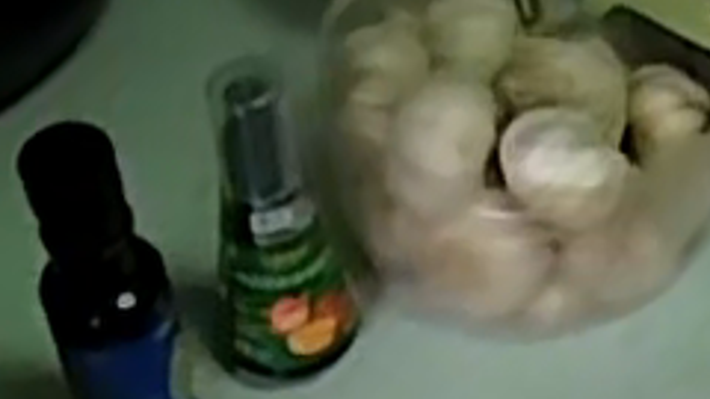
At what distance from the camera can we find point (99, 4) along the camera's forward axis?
848mm

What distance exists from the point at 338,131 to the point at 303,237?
1.94 inches

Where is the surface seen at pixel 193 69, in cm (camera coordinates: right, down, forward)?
(-7.3, -5.9, 83.1)

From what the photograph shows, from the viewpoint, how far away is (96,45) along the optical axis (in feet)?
2.76

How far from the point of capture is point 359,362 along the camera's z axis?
71.1 cm

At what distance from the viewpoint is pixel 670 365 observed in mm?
698

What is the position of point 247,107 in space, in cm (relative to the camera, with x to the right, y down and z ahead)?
(-3.7, -3.1, 62.0)

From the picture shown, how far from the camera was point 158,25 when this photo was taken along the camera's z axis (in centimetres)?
84.5

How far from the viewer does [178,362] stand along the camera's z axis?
2.139ft

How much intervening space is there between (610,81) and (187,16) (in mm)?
230

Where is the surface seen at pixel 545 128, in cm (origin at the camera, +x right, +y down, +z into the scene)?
(7.0, -2.6, 66.6)

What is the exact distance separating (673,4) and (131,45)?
0.26 metres

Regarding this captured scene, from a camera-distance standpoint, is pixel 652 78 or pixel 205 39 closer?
pixel 652 78

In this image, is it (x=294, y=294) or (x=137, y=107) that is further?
(x=137, y=107)

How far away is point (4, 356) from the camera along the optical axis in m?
0.74

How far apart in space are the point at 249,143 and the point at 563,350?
16.0cm

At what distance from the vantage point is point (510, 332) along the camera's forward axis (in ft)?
2.32

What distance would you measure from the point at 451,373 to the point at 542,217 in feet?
0.28

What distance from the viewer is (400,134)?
2.163 ft

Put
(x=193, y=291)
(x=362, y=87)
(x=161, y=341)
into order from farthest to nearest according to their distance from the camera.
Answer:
1. (x=193, y=291)
2. (x=362, y=87)
3. (x=161, y=341)

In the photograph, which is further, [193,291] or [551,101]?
[193,291]

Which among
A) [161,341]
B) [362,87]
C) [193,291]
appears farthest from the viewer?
[193,291]

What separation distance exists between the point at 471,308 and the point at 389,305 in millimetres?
36
